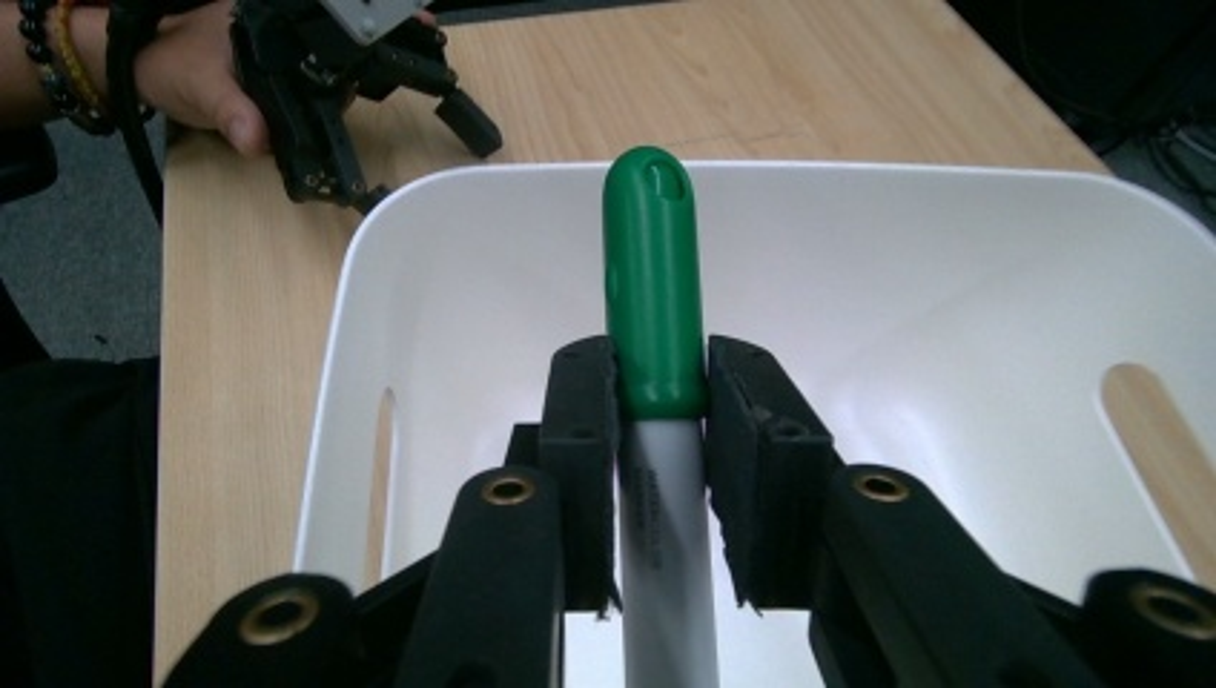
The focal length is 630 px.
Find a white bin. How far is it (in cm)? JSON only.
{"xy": [930, 270], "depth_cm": 23.9}
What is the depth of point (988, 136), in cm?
44.1
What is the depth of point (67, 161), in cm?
115.0
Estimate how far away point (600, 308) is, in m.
0.240
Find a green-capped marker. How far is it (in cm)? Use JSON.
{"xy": [655, 270], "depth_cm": 10.2}
